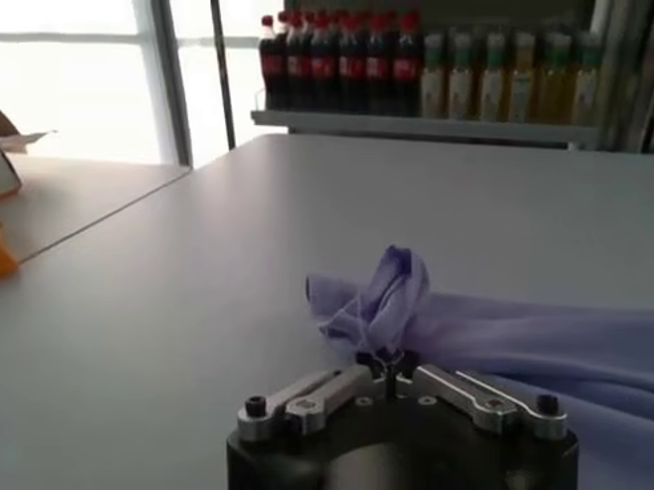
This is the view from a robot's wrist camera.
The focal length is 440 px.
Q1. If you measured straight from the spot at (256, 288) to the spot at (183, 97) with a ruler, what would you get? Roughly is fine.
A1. I'd say 1.88 metres.

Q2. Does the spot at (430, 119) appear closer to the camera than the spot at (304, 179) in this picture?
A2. No

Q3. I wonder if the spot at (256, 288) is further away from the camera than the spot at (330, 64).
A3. No

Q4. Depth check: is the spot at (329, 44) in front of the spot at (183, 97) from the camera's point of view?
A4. Yes

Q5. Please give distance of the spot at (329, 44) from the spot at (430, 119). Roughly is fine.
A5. They're about 0.32 metres apart.

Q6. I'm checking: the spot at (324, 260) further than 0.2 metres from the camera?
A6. Yes

